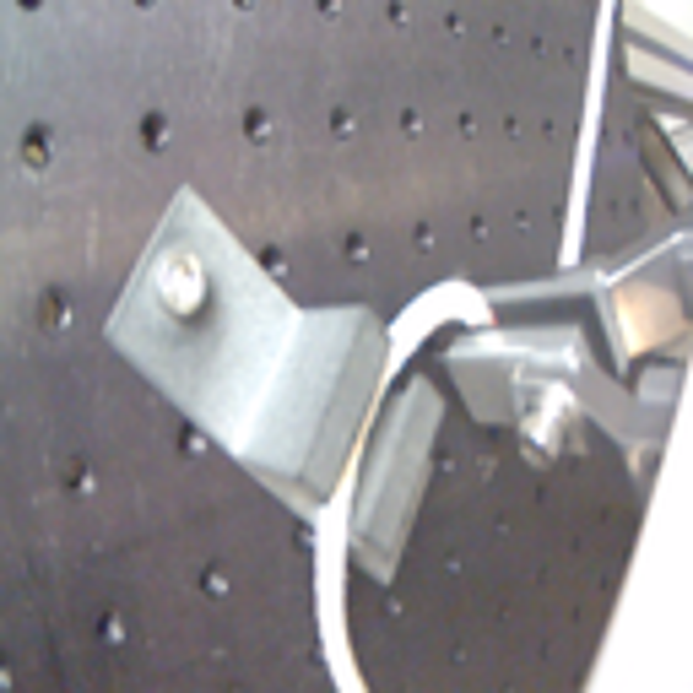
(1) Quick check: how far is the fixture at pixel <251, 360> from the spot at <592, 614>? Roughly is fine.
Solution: Looks like 0.18 meters.
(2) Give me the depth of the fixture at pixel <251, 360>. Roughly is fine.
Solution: Depth: 0.12 meters.
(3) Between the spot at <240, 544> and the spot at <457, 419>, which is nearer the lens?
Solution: The spot at <240, 544>, it seems.
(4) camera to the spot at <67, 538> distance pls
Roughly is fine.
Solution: Depth: 0.10 meters.
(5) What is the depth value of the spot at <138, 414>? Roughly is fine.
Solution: Around 0.10 meters.
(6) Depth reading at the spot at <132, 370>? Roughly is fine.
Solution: Roughly 0.10 meters from the viewpoint.
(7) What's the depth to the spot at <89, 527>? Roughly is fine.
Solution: It's about 0.10 meters away.
